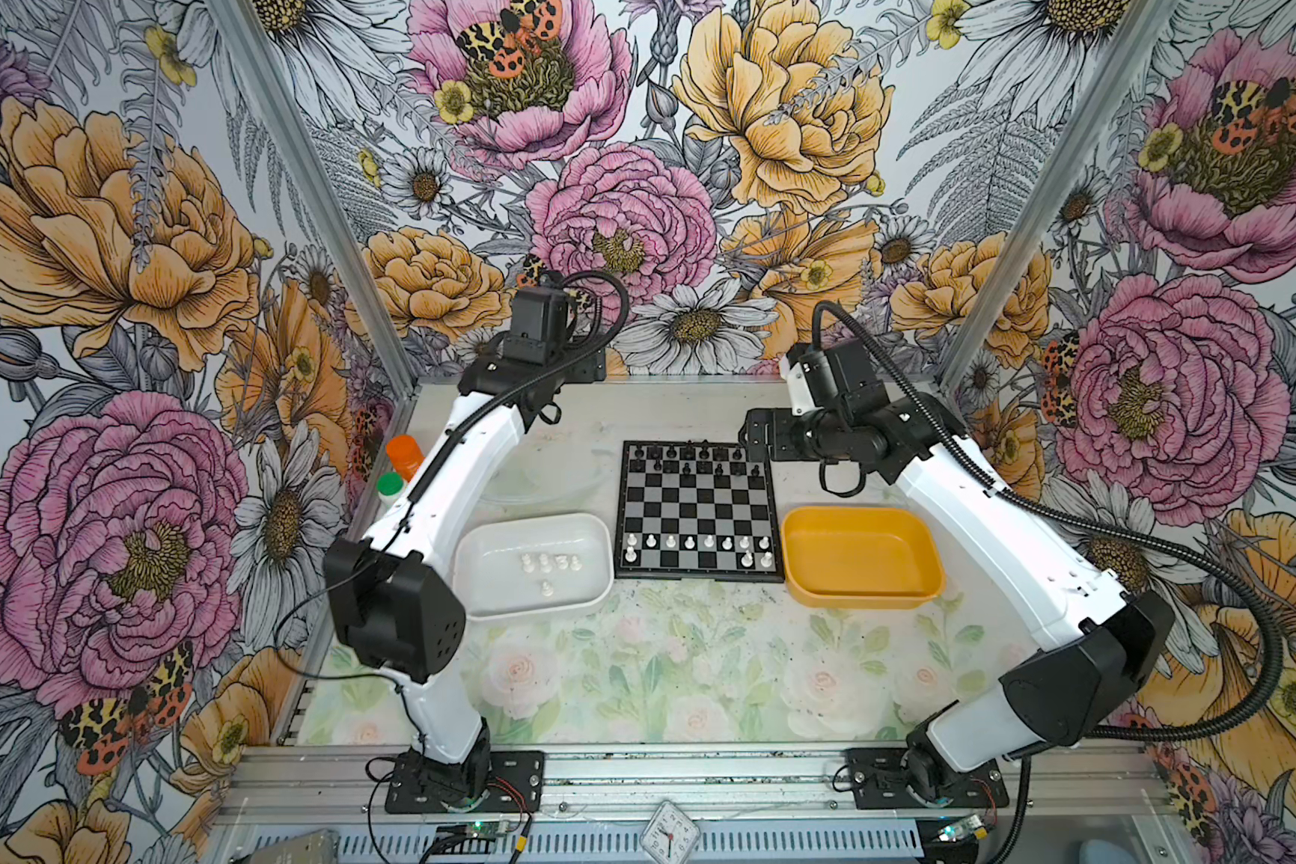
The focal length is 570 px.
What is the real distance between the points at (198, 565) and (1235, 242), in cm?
130.6
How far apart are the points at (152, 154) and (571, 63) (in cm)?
53.2
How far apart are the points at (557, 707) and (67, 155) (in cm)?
83.4
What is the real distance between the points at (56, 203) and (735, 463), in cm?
94.7
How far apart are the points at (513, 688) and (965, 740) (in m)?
0.585
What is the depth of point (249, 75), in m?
0.796
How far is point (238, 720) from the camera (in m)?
0.772
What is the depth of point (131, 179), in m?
0.619
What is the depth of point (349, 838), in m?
0.714
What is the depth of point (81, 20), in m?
0.568
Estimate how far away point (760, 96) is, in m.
0.863
